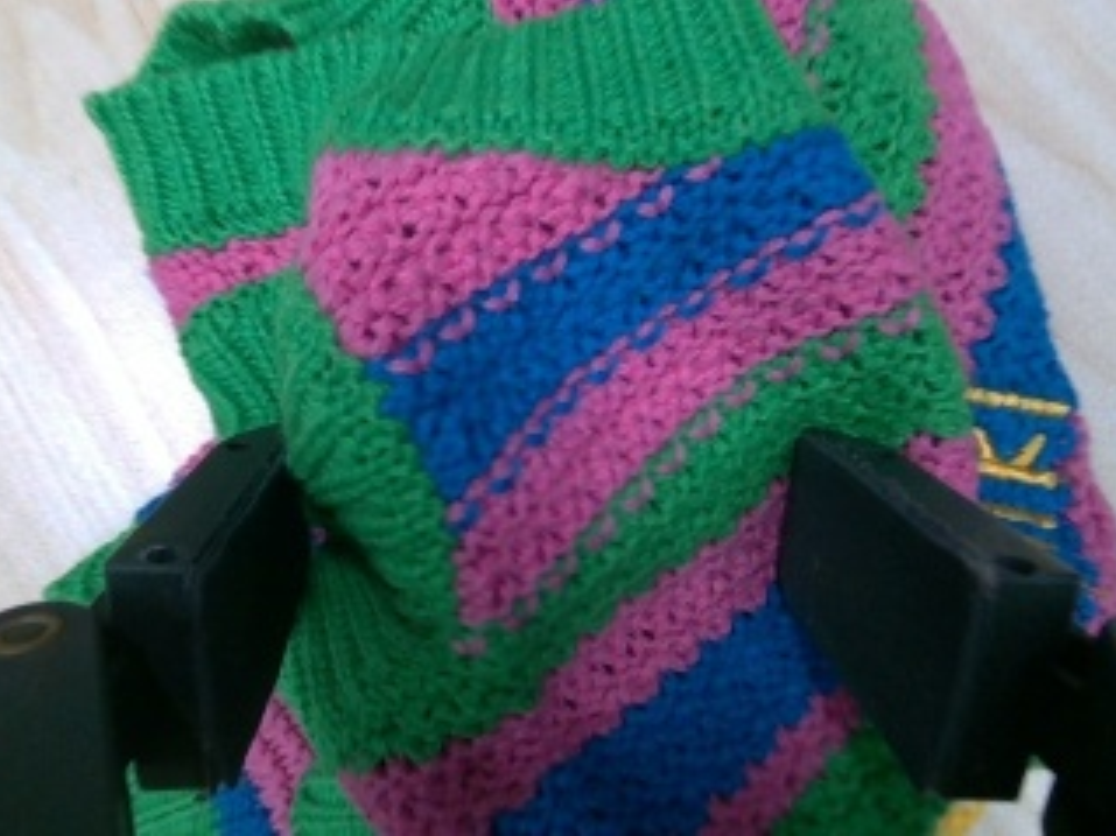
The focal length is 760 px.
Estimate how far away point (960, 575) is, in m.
0.061
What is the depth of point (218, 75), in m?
0.103
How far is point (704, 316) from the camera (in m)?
0.079
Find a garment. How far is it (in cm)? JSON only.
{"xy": [571, 243], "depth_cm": 7.8}
